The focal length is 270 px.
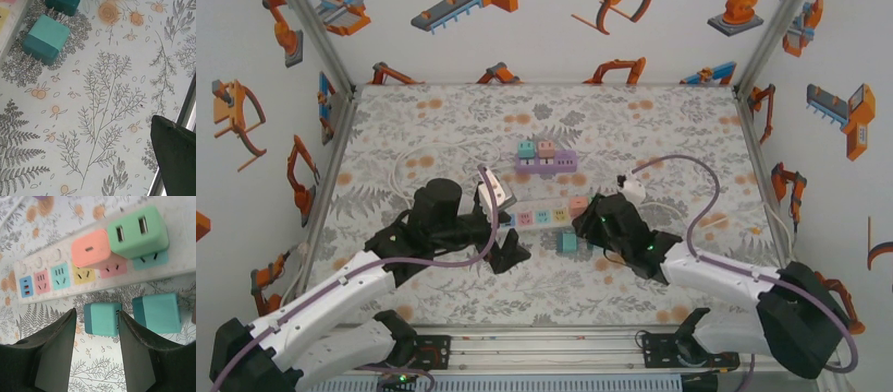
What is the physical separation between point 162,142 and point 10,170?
20.5 cm

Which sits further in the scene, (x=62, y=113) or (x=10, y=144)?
(x=62, y=113)

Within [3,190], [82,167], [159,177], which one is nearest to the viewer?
[3,190]

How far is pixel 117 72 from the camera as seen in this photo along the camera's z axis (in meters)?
0.343

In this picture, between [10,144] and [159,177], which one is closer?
[10,144]

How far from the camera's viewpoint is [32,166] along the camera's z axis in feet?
0.966

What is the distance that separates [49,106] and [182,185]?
0.219 m

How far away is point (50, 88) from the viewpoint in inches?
12.48

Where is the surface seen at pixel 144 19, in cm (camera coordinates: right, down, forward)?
(6.2, -10.6, 36.9)

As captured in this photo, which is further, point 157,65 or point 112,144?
point 157,65

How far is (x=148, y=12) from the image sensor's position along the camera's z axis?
1.223 feet

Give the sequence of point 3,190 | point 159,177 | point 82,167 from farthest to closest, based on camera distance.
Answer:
point 159,177, point 82,167, point 3,190

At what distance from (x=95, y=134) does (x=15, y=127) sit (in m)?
0.093

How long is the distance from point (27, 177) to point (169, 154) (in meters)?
0.205

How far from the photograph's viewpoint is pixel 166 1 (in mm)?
384

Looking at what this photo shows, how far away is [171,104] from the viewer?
353mm

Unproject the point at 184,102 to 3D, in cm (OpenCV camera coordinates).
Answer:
(10.9, 0.5, 35.9)

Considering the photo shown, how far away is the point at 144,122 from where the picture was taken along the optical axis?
339 millimetres

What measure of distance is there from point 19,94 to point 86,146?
0.322 ft

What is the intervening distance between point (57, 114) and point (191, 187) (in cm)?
22.3

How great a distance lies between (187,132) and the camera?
11.8 centimetres

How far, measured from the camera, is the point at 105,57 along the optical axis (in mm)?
343

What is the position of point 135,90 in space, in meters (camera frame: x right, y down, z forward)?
(0.046, -0.010, 0.345)
